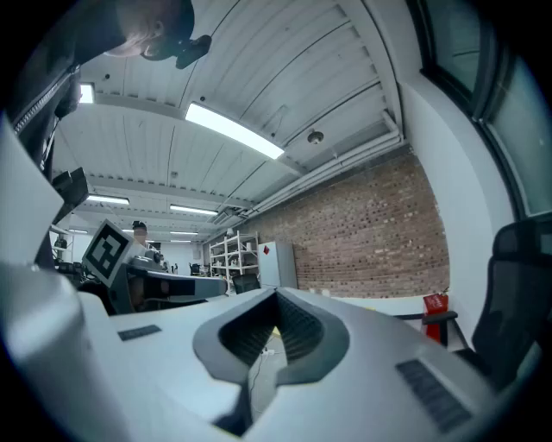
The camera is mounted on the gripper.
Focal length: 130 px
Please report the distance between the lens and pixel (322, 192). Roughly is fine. Approximately 2.4 meters.
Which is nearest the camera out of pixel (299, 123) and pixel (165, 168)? Pixel (299, 123).
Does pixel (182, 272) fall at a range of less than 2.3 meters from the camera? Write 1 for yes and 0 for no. 0
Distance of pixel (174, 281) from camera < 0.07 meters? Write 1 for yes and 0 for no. 0
